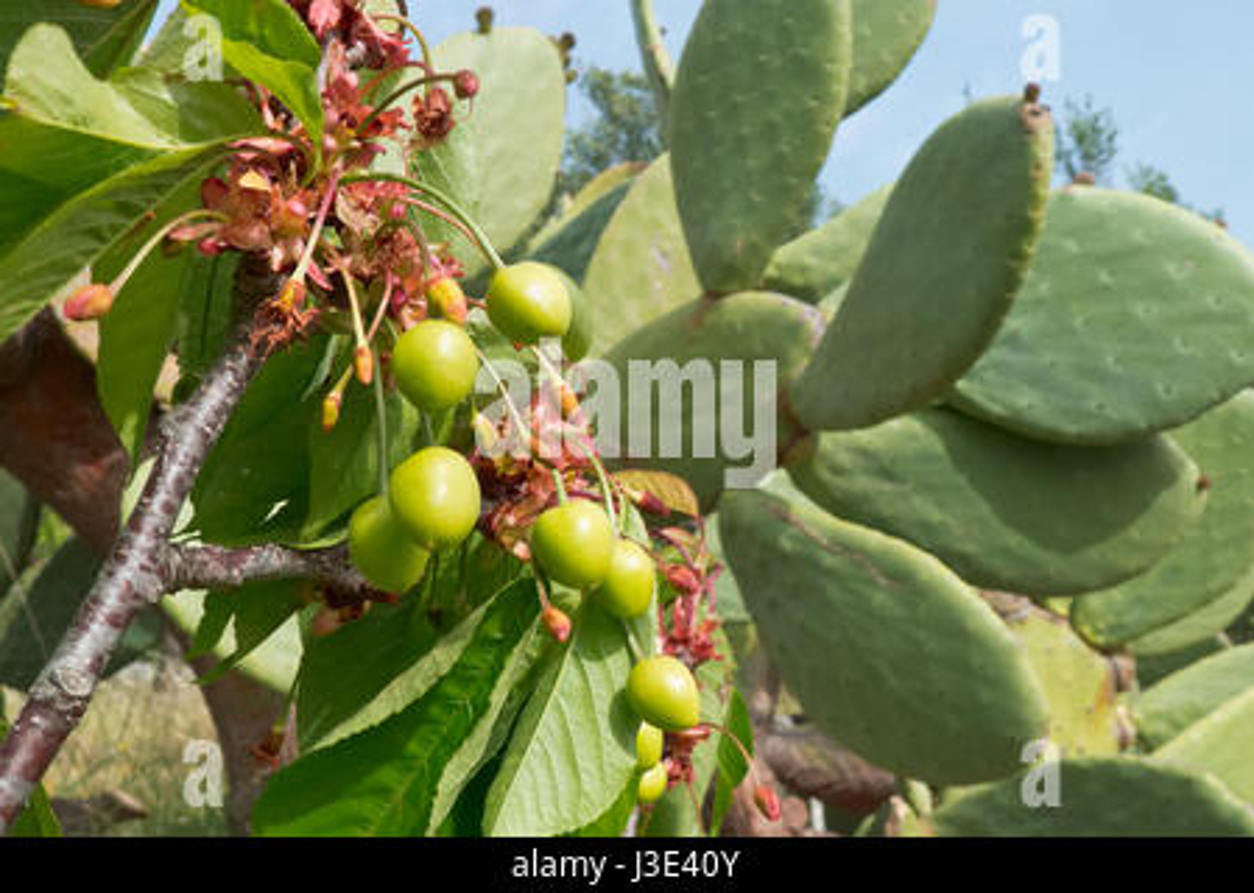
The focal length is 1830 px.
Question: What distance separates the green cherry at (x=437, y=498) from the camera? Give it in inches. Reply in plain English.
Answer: The green cherry at (x=437, y=498) is at a depth of 10.6 inches.

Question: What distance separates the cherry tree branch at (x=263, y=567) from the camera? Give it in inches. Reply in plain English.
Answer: The cherry tree branch at (x=263, y=567) is at a depth of 11.5 inches.

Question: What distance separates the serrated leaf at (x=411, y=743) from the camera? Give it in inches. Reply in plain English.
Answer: The serrated leaf at (x=411, y=743) is at a depth of 11.8 inches.

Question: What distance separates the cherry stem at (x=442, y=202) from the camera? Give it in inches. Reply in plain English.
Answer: The cherry stem at (x=442, y=202) is at a depth of 11.4 inches.

